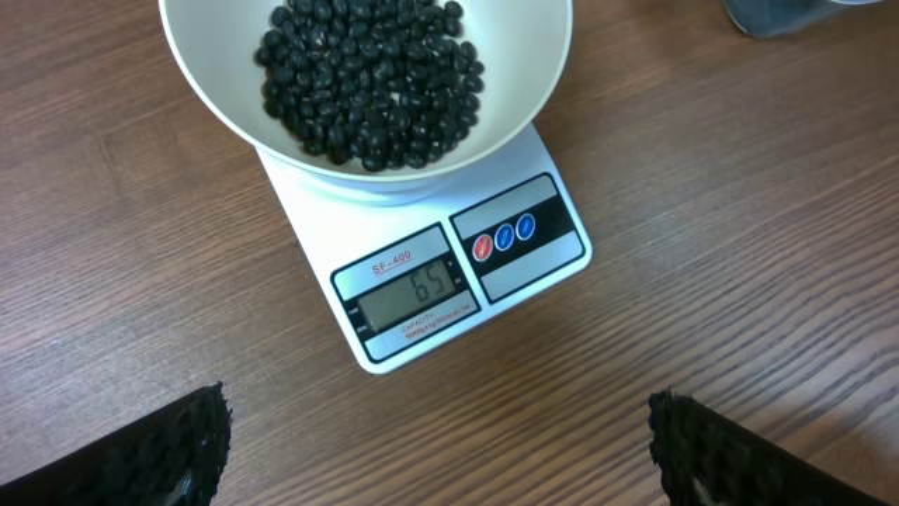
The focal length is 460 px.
Is the display narrower than a width of 1 centimetre? Answer yes or no.
No.

For the bean-filled bowl at (379, 92) to reach the display, which vertical direction in the image does it need to move?
Down.

